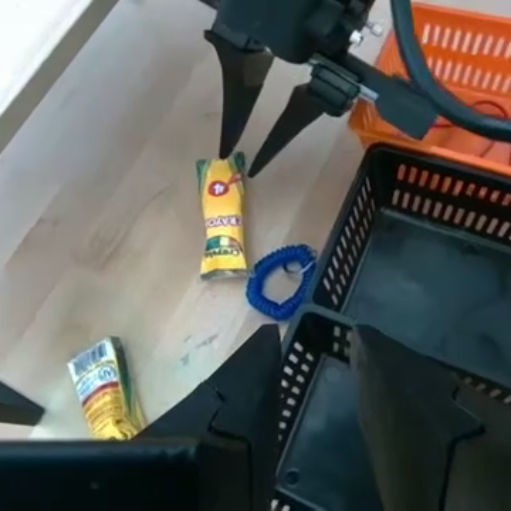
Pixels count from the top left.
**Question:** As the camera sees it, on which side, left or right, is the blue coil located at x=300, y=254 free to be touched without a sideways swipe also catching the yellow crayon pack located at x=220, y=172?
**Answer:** Right

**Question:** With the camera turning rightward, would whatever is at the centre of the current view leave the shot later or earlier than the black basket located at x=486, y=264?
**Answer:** Earlier

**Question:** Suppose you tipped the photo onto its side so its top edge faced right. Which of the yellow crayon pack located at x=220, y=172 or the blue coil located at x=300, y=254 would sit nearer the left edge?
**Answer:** The blue coil

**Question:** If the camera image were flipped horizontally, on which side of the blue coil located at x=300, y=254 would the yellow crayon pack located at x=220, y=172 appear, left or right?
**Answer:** Right

